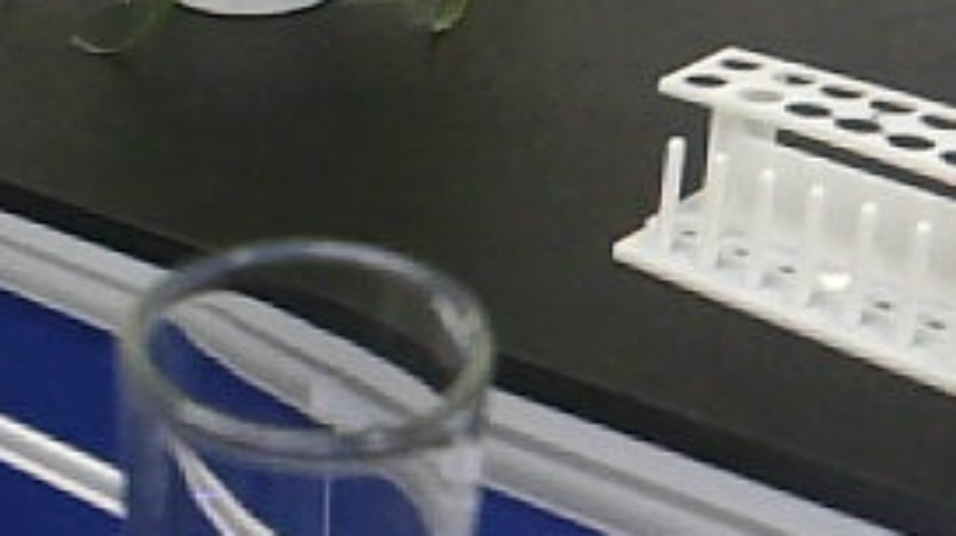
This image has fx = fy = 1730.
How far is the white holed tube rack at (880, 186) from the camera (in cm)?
90.5
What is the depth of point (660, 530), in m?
0.874
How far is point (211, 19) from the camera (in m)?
1.271
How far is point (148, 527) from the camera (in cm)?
9.8
